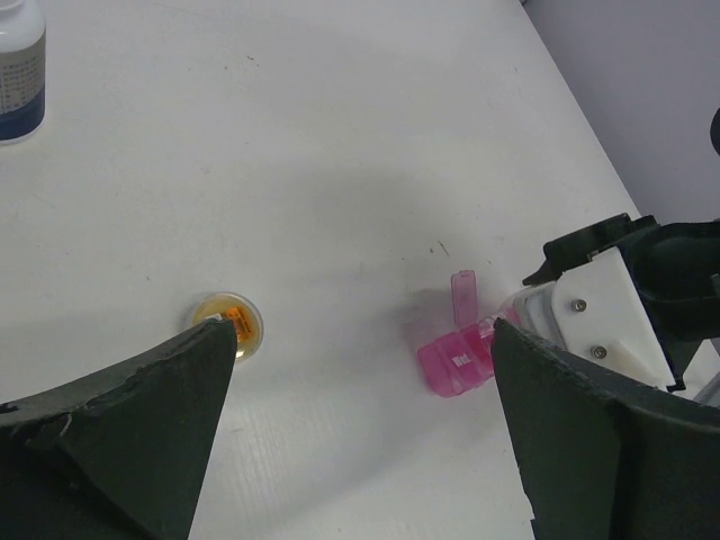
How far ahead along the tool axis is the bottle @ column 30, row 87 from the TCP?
approx. 11.1cm

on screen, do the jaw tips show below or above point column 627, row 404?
above

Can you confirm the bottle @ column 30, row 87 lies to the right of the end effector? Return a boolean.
false

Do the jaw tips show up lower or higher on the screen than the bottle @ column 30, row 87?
lower

